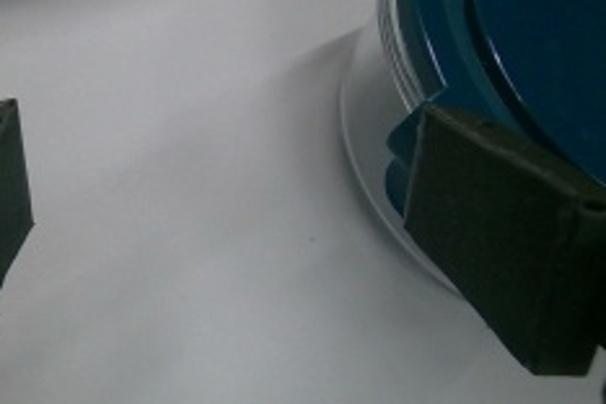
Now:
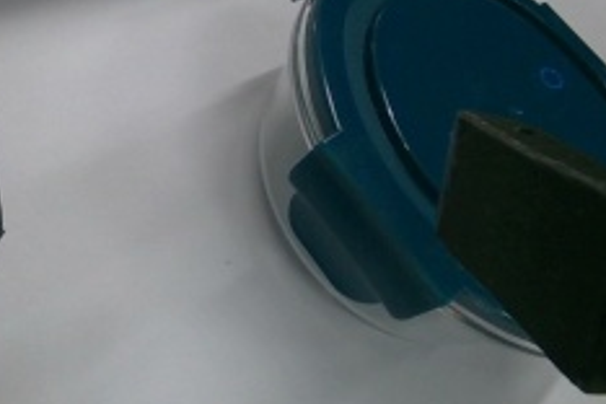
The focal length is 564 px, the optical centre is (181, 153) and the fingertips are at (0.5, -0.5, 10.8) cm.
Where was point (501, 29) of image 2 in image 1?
out of view
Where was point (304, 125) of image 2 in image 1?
[400, 85]
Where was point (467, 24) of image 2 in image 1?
out of view
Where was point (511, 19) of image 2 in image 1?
out of view
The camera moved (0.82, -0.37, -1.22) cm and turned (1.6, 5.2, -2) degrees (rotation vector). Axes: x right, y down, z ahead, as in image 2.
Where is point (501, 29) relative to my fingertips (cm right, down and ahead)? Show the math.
Match in image 1: out of view, so can't triangulate
Estimated depth ≈ 20.3 cm
Right of the camera = (x − centre x) × depth ÷ focal length = (501 − 181) × 20.3 ÷ 564 = 11.5 cm
Down from the camera = (y − centre y) × depth ÷ focal length = (29 − 153) × 20.3 ÷ 564 = -4.5 cm
From the fingertips = (right, down, depth) − fingertips = (11.5, -4.5, 20.3) − (0.5, -0.5, 10.8) = (11.0, -4.0, 9.5) cm
Between the fingers? no
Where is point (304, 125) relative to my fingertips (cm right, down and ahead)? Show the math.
Match in image 1: (400, 85)
Lens distortion: small
Corrected for the turn = (400, 85) rotated by (-1.6, -5.2, 2) degrees = (344, 109)
Shift in x = 344 − 304 = 40 px
Pixels from centre = 344 − 181 = 163 px
Depth = (focal length × move right − pixels from centre × move ahead) ÷ shift = (564 × 0.82 − 163 × (-1.22)) ÷ 40 = (462.48 − (-198.86)) ÷ 40 = 661.34 ÷ 40 = 16.5 cm
Right of the camera = (x − centre x) × depth ÷ focal length = (304 − 181) × 16.5 ÷ 564 = 3.6 cm
Down from the camera = (y − centre y) × depth ÷ focal length = (125 − 153) × 16.5 ÷ 564 = -0.8 cm
From the fingertips = (right, down, depth) − fingertips = (3.6, -0.8, 16.5) − (0.5, -0.5, 10.8) = (3.1, -0.3, 5.7) cm
Between the fingers? no
